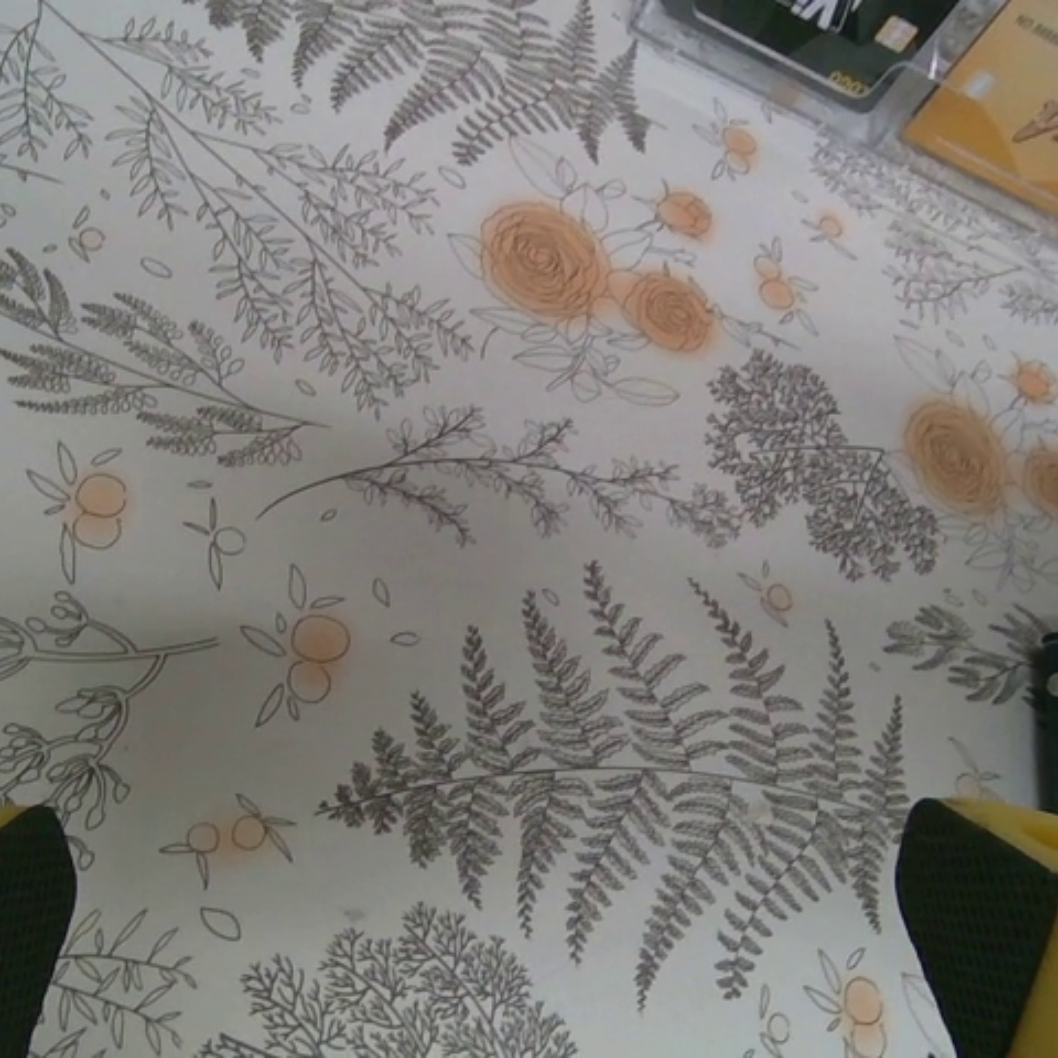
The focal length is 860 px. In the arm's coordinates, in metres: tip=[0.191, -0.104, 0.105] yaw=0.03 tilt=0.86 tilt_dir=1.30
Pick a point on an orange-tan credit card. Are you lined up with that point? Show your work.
Orange-tan credit card: pixel (1054, 124)
Where the gripper would land if lowered vertically: (330, 849)
Error right in the image ≈ 0.242 m
Error up in the image ≈ 0.238 m
Image right, in the arm's axes = (cos(yaw), sin(yaw)) = (cos(0.03), sin(0.03)) = (1.000, 0.030)
Image up, in the arm's axes = (-sin(yaw), cos(yaw)) = (-0.030, 1.000)
Move = error right × image right + error up × image up = 0.242 × (1.000, 0.030) + 0.238 × (-0.030, 1.000) = (0.235, 0.245) m
Goal = tip + move = (0.191, -0.104) + (0.235, 0.245) = (0.426, 0.141) m
Distance to move = √(0.235² + 0.245²) = 0.339 m
Lined up (within 0.02 m)? 0.339 ≥ 0.02, so no
